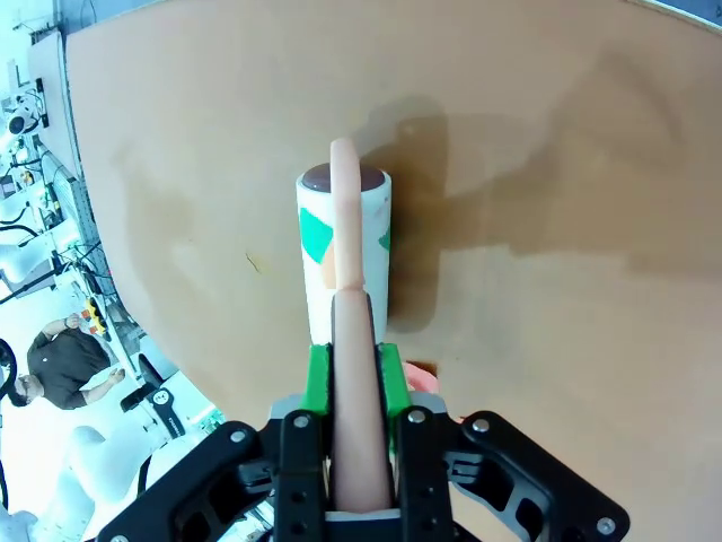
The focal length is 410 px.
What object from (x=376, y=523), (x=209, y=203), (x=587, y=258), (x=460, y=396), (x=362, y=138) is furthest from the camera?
(x=209, y=203)

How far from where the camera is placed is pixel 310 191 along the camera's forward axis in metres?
0.178

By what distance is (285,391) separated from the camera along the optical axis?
0.406m

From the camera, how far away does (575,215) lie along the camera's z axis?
0.153 m

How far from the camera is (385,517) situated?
7.7 cm

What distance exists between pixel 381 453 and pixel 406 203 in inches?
5.41

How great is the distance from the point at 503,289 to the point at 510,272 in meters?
0.011

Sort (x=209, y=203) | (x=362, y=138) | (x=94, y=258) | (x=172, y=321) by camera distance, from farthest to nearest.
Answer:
1. (x=94, y=258)
2. (x=172, y=321)
3. (x=209, y=203)
4. (x=362, y=138)

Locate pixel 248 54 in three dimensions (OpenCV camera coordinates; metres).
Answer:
(-0.075, -0.149, 0.236)

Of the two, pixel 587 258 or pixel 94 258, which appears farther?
pixel 94 258

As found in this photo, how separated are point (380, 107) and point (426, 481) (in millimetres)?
172

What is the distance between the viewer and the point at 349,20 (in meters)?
0.180

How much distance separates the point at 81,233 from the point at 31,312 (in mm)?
2727

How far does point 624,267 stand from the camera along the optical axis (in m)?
0.147

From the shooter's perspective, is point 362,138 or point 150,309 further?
point 150,309

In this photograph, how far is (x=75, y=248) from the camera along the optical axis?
4.806 ft

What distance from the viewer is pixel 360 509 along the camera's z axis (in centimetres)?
9.0

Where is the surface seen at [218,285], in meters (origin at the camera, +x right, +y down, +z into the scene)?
(-0.147, 0.006, 0.403)

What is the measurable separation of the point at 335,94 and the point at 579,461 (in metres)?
0.252

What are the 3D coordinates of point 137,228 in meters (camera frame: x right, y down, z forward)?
(-0.322, -0.073, 0.523)

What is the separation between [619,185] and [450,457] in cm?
12.0

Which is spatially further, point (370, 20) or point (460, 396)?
point (460, 396)

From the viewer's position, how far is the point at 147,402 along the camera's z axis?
0.789 m
